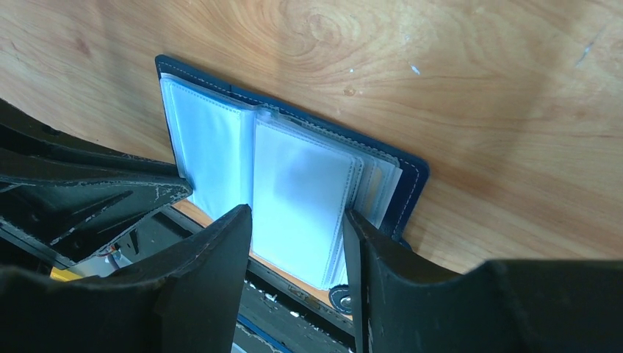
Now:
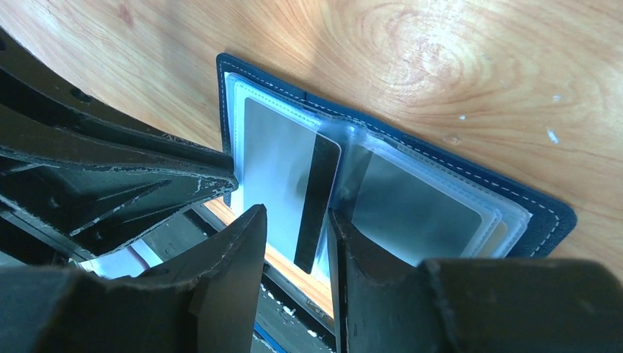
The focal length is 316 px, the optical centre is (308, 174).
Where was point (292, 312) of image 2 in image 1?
[274, 297]
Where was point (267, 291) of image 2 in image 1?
[248, 283]
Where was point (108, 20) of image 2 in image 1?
[69, 55]
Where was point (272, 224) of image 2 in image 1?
hidden
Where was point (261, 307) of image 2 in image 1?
[246, 300]
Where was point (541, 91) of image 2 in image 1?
[396, 34]
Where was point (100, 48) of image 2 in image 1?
[66, 82]
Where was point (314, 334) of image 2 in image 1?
[297, 315]
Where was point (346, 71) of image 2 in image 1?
[260, 54]
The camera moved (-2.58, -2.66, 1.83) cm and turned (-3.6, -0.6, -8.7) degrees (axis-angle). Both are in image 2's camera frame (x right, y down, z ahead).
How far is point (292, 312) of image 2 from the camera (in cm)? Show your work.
Same point in image 1: (274, 297)
Lens distortion: small
Without the rotation = (274, 297) rotated by (3.6, 0.6, 8.7) degrees = (262, 268)
Parallax in y = 268 - 312 = -44 px
Pixels from centre = 268 - 174 = 94 px
Depth = (focal length · move down - pixels from centre · move ahead) / parallax = (316 · (-2.66) - 94 · 1.83) / (-44) = (-840.56 - 172.02) / (-44) = -1012.58 / (-44) = 23.0 cm
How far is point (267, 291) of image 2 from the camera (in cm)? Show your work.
Same point in image 1: (248, 283)
Lens distortion: small
Without the rotation = (248, 283) rotated by (3.6, 0.6, 8.7) degrees = (239, 251)
Parallax in y = 251 - 291 = -40 px
Pixels from centre = 251 - 174 = 77 px
Depth = (focal length · move down - pixels from centre · move ahead) / parallax = (316 · (-2.66) - 77 · 1.83) / (-40) = (-840.56 - 140.91) / (-40) = -981.47 / (-40) = 24.5 cm
